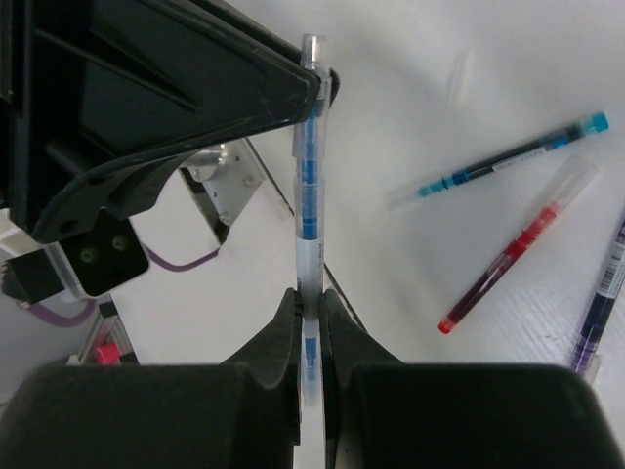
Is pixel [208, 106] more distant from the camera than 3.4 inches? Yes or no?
Yes
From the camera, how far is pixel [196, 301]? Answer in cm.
Maybe 51.2 centimetres.
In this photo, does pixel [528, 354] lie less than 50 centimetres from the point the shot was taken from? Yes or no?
Yes
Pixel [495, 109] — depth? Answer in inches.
It's roughly 9.1 inches from the lens.
